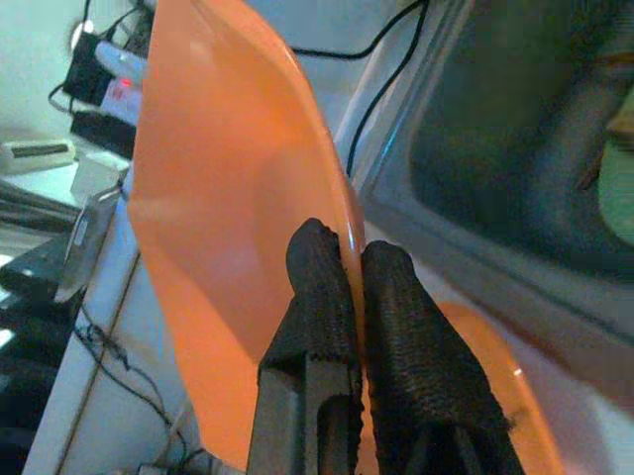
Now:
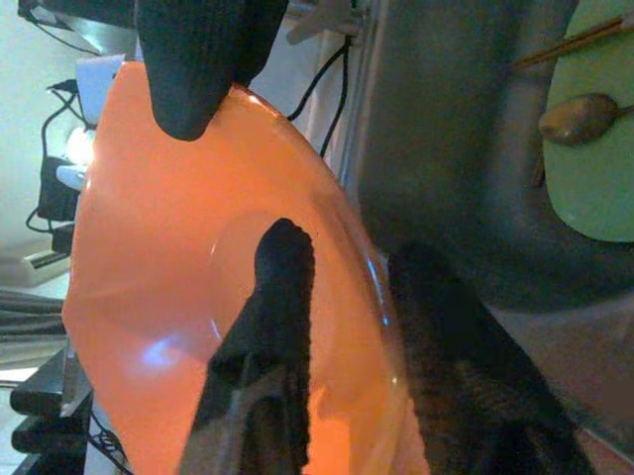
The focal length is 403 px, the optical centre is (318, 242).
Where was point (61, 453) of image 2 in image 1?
[37, 339]
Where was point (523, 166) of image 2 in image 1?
[574, 166]
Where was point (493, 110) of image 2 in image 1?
[560, 104]
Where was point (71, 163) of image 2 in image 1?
[114, 45]
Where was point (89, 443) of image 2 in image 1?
[73, 335]
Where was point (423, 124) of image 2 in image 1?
[489, 99]
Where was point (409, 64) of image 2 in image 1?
[493, 33]
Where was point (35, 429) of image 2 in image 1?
[14, 309]
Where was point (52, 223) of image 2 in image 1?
[73, 103]
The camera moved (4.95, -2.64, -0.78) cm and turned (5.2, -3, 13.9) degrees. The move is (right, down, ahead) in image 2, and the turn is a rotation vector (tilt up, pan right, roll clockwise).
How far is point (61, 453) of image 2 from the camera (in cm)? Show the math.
Same point in image 1: (37, 339)
Lens distortion: small
Corrected for the turn = (37, 339) rotated by (-5.2, 3, -13.9) degrees = (94, 437)
Shift in x = 94 − 61 = 33 px
Pixels from centre = 94 − 318 = -224 px
Depth = (focal length × move right − pixels from centre × move ahead) / shift = (403 × 4.95 − (-224) × (-0.78)) / 33 = (1994.85 − 174.72) / 33 = 1820.13 / 33 = 55.2 cm
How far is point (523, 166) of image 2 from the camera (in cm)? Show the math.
Same point in image 1: (574, 166)
Lens distortion: small
Corrected for the turn = (574, 166) rotated by (-5.2, 3, -13.9) degrees = (577, 139)
Shift in x = 577 − 523 = 54 px
Pixels from centre = 577 − 318 = 259 px
Depth = (focal length × move right − pixels from centre × move ahead) / shift = (403 × 4.95 − 259 × (-0.78)) / 54 = (1994.85 − (-202.02)) / 54 = 2196.87 / 54 = 40.7 cm
